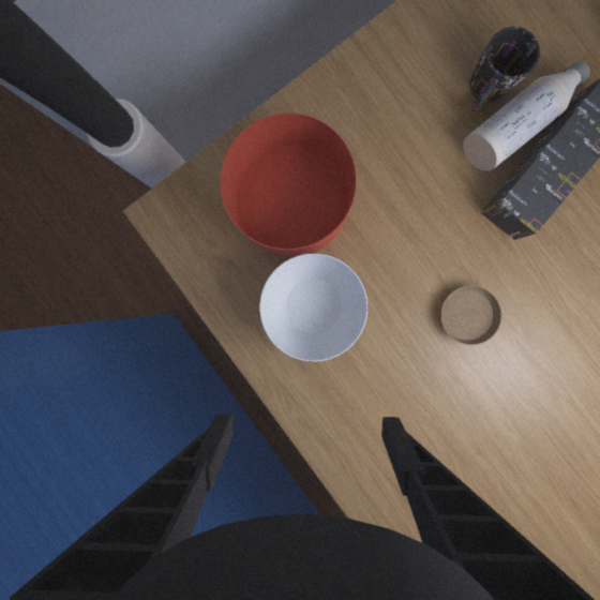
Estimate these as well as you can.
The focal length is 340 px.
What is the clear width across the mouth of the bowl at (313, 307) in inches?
5.6in.
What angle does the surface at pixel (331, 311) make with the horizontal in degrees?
0°.
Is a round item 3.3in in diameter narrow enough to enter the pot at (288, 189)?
Yep.
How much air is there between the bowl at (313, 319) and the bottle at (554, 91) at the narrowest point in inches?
10.0in.
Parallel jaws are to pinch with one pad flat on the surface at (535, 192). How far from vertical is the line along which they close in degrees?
0°.
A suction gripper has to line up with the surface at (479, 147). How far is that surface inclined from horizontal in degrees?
90°.
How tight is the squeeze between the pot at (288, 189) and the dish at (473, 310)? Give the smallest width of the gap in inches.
7.4in.
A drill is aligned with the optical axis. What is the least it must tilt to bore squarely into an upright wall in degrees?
88°.
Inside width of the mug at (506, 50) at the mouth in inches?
2.5in.
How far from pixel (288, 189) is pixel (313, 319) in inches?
8.1in.
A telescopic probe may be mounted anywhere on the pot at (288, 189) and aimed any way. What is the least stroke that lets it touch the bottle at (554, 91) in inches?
7.0in.
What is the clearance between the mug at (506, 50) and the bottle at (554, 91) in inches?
0.5in.
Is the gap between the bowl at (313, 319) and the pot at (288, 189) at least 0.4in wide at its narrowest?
Nope.
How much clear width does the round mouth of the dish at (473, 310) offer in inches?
3.4in.
